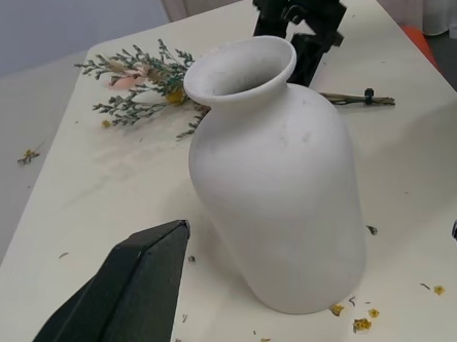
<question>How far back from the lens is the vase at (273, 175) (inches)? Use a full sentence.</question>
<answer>The vase at (273, 175) lies at roughly 6 inches from the camera.</answer>
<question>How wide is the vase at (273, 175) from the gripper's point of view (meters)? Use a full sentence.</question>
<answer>The real width of the vase at (273, 175) is roughly 0.07 meters.</answer>
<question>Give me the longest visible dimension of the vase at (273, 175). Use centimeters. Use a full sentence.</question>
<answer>The true length of the vase at (273, 175), not its pixel size, is 14 centimeters.</answer>
